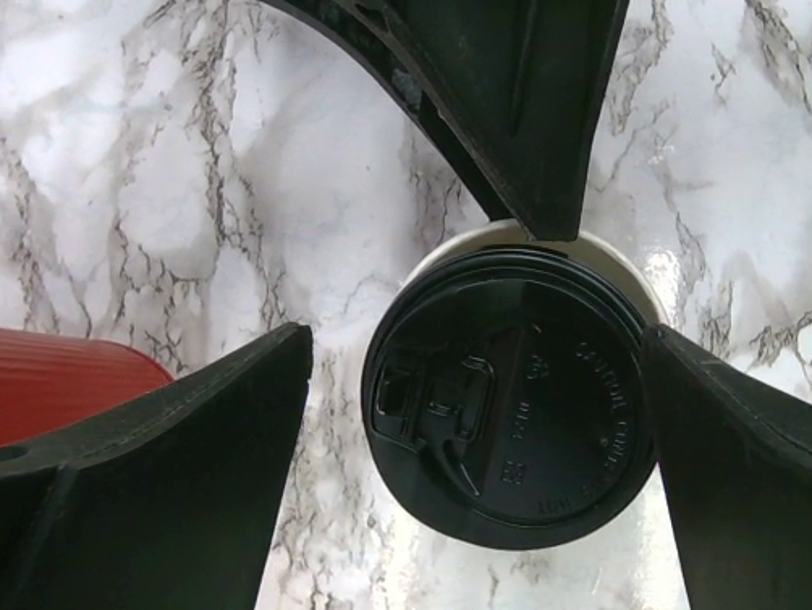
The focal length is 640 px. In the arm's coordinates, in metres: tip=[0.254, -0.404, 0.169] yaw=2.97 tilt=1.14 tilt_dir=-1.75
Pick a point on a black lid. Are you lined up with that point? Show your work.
Black lid: pixel (508, 436)
Where the gripper would land if it went straight down: (476, 351)
Gap right in the picture ≈ 0.009 m
Gap up in the picture ≈ -0.022 m
Picture right, in the arm's axes = (cos(yaw), sin(yaw)) = (cos(2.97), sin(2.97)) = (-0.985, 0.171)
Picture up, in the arm's axes = (-sin(yaw), cos(yaw)) = (-0.171, -0.985)
Move = gap right × picture right + gap up × picture up = 0.009 × (-0.985, 0.171) + (-0.022) × (-0.171, -0.985) = (-0.005, 0.023) m
Goal = tip + move = (0.254, -0.404) + (-0.005, 0.023) = (0.249, -0.381) m
Length of the move = √((-0.005)² + 0.023²) = 0.024 m
Lined up (within 0.02 m)? 0.024 ≥ 0.02, so no
